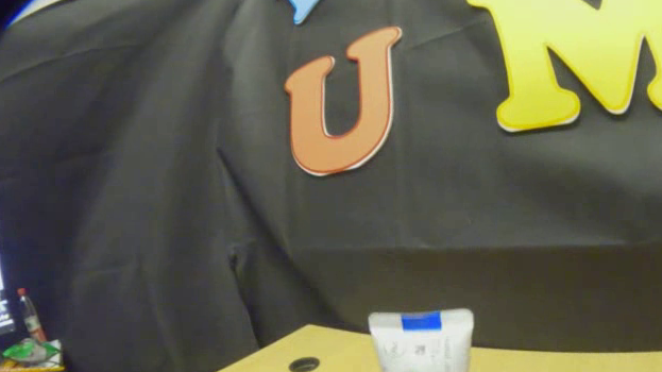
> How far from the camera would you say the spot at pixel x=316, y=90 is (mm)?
774 mm or so.
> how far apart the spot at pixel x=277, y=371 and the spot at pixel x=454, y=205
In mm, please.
440 mm
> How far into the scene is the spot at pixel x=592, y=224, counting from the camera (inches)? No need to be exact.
Looks like 14 in.
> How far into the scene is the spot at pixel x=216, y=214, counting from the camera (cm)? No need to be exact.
About 88 cm from the camera.
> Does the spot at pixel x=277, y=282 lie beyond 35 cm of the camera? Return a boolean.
True
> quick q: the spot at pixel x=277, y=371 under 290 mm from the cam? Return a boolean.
False
